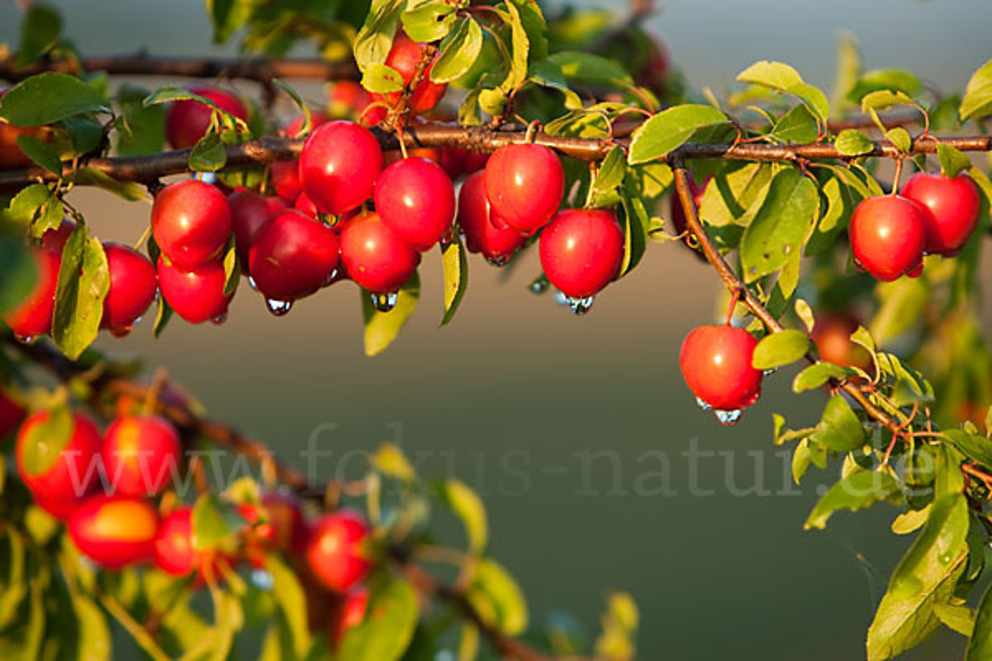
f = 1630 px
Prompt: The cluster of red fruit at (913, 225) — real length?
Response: Looks like 3.7 cm.

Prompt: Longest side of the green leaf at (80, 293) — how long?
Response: It comes to about 3.5 cm.

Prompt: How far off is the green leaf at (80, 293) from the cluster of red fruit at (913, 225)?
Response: 22.1 cm

